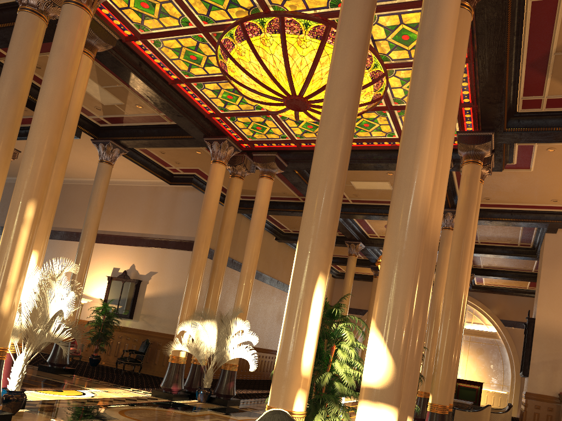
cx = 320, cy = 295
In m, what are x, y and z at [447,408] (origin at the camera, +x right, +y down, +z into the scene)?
(2.25, 1.96, 8.27)

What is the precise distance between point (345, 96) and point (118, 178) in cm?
1418

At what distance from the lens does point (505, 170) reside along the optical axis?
10.8 m

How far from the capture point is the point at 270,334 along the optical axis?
2086cm

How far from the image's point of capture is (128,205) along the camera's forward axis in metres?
16.3

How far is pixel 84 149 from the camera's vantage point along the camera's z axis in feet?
46.7

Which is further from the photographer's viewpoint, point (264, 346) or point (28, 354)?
point (264, 346)

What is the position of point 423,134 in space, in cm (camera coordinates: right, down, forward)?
(89, -140, 413)

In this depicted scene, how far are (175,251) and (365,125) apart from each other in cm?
808

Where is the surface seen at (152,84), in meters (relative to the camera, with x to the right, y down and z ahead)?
(-3.21, -4.02, 9.06)

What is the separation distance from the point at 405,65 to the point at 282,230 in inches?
486

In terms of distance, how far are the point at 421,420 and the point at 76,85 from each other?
10.4 meters

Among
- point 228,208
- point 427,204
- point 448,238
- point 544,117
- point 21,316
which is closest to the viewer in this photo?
point 427,204

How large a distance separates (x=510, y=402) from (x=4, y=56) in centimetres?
2314

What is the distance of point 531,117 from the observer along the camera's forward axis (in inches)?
332

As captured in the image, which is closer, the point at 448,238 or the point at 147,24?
the point at 147,24

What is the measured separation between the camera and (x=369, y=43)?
4.68 meters

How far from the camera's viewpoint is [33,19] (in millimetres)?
6444

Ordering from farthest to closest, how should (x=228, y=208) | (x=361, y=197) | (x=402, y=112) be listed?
(x=361, y=197) → (x=228, y=208) → (x=402, y=112)

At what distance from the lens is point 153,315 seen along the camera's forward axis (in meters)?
15.1

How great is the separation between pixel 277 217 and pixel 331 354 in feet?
44.4

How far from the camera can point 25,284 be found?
6.50 m
